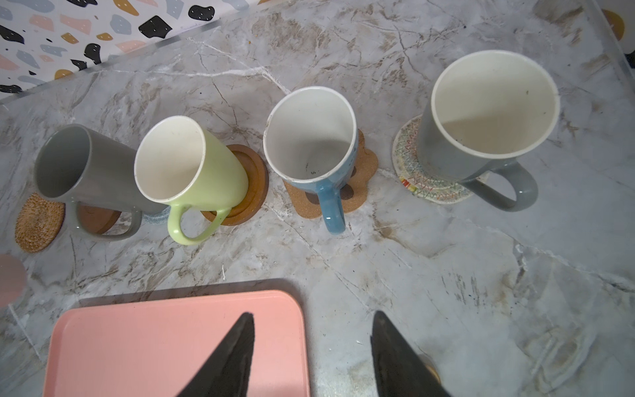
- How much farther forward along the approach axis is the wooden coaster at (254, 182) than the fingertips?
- approx. 21.8 centimetres
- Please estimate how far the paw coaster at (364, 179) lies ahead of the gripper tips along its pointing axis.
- approx. 19.2 centimetres
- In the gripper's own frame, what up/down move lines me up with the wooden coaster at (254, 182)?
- 3.3 centimetres down
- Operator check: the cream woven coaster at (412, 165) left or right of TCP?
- right
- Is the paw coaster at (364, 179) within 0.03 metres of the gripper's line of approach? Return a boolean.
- false
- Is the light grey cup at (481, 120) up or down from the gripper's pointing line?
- up
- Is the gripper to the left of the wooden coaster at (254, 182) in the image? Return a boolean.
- false
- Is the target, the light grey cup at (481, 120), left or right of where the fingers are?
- right
